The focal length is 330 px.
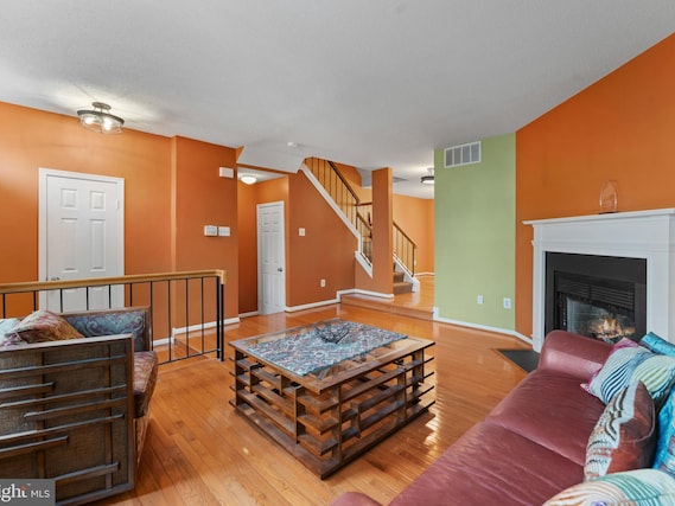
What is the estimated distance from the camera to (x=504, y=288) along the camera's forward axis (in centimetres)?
413

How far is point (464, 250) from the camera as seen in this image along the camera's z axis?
4.59m

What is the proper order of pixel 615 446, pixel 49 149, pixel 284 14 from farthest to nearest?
pixel 49 149, pixel 284 14, pixel 615 446

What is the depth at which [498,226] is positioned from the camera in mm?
4173

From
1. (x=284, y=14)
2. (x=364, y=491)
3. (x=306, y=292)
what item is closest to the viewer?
(x=364, y=491)

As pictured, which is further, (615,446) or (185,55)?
(185,55)

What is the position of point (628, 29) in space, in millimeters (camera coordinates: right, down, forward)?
(1910, -1471, 2050)

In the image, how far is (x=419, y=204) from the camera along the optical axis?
32.0 ft

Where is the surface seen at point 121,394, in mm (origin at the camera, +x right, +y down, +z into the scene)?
(-1071, 704, 1677)

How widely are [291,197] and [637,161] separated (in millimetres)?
4621

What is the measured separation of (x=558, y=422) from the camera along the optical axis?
1.40 m

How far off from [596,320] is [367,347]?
223 centimetres

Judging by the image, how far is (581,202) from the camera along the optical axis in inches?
118

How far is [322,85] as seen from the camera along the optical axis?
2910 mm

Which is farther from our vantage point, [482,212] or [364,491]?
[482,212]

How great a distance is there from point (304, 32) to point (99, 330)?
8.05ft

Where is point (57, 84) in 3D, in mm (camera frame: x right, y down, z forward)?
(-2449, -1479, 2982)

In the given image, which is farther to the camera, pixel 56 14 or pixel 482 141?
pixel 482 141

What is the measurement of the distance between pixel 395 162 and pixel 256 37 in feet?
12.4

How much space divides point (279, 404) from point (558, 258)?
2.95 meters

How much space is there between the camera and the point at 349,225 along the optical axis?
266 inches

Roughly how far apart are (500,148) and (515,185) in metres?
0.55

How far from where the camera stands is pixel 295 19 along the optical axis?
2052 mm
